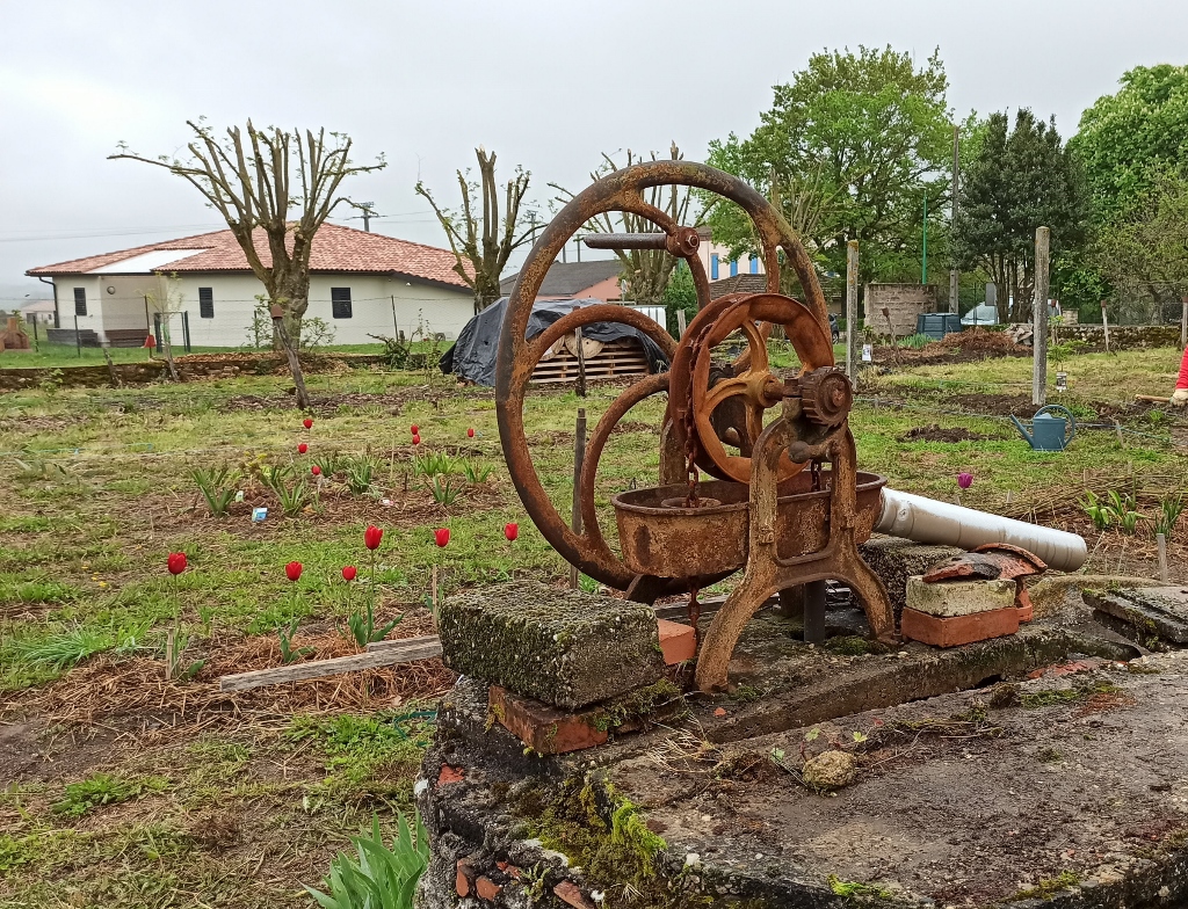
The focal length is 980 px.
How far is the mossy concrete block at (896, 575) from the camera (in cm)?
356.2
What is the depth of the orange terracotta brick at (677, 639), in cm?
283.2
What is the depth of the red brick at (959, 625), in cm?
307.8
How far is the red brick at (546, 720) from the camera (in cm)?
240.6
